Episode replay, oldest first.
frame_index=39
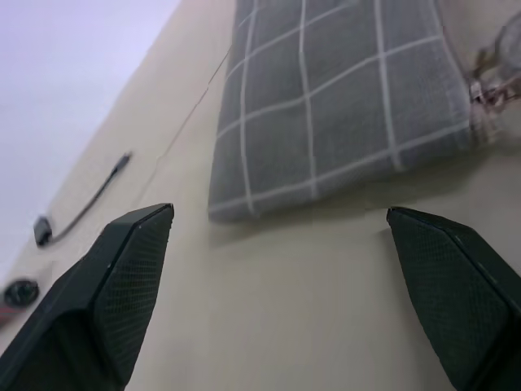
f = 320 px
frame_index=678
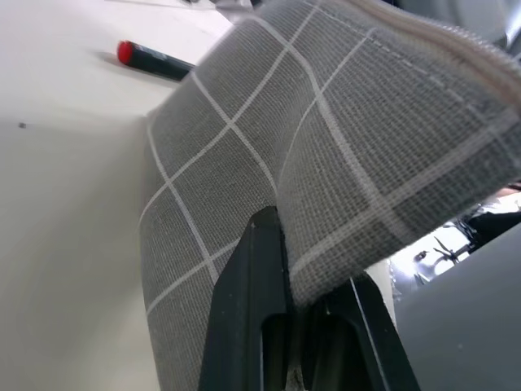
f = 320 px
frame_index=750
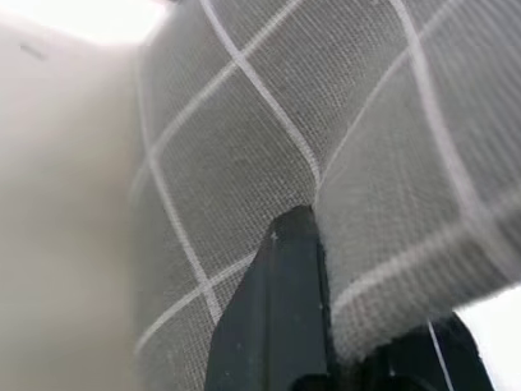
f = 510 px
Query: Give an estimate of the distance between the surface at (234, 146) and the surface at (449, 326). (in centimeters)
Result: 6.7
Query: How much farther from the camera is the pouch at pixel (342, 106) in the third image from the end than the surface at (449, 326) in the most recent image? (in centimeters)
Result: 5.0
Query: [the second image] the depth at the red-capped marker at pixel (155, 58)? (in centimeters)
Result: 29.5
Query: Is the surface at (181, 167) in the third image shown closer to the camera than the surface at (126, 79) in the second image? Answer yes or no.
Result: yes
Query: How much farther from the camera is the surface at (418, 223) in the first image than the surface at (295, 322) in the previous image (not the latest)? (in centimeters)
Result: 2.2
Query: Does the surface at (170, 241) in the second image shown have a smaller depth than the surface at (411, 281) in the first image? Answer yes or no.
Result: no
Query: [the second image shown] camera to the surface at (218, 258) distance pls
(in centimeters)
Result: 9.8
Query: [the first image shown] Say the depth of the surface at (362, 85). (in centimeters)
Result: 10.8
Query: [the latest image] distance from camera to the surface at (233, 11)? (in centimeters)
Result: 12.7
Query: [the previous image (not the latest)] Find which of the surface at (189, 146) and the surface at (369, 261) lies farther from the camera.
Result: surface at (189, 146)
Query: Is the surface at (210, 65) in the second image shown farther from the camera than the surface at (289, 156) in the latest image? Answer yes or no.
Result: yes
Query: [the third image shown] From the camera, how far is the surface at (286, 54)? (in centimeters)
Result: 11.2
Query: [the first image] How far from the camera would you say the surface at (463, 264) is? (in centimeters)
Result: 6.5
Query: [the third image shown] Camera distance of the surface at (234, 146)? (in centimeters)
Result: 11.5
